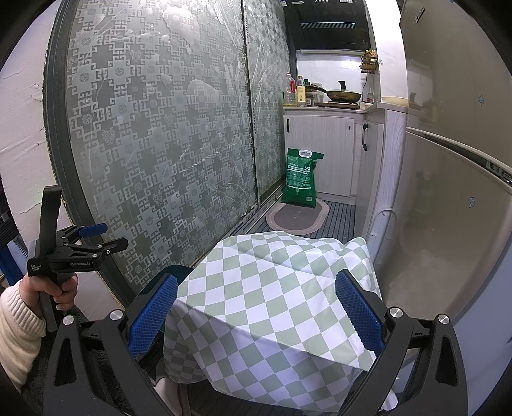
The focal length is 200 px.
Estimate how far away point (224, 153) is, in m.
0.85
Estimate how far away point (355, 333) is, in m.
0.19
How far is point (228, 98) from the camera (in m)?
0.78
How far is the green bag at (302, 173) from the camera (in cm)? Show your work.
Actual size ≈ 41.5 cm
Opposite edges: (297, 204), (306, 150)
Size in the image = √((306 - 297)² + (204 - 150)²) = 55 px
Depth = focal length · actual size / size in the image = 200 · 41.5 / 55 = 150.9 cm
